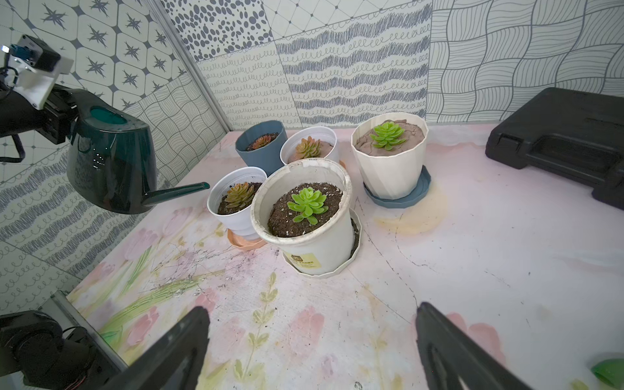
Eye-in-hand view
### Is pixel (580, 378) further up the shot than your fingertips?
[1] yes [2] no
2

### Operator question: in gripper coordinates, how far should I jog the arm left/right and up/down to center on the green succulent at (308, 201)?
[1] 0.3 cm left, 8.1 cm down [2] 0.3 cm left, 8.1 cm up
1

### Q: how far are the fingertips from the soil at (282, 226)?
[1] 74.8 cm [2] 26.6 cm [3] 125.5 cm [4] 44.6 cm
2

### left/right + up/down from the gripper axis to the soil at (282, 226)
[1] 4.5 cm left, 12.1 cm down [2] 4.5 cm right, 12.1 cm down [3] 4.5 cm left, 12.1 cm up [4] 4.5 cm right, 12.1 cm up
1

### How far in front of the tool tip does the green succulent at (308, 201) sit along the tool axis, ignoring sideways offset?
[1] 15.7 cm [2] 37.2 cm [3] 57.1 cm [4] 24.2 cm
4

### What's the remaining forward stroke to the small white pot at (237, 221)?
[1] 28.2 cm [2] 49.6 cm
1

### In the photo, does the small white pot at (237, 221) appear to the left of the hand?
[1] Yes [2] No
1

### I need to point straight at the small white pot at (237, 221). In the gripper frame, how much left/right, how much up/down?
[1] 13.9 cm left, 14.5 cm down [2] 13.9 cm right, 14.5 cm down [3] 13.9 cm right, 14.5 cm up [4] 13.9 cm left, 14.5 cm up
1

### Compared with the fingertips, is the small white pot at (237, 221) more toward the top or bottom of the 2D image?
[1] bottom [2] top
2

